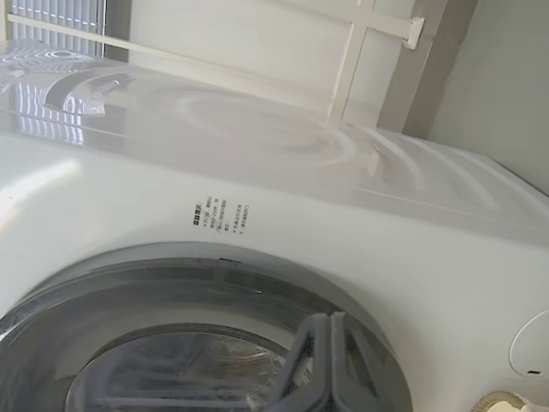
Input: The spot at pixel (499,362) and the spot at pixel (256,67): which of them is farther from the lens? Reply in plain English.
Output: Looks like the spot at pixel (256,67).
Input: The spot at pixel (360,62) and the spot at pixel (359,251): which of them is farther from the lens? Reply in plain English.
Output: Looks like the spot at pixel (360,62).
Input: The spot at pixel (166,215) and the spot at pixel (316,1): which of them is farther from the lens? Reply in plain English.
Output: Looks like the spot at pixel (316,1).
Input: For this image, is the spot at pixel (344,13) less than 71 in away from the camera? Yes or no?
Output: yes
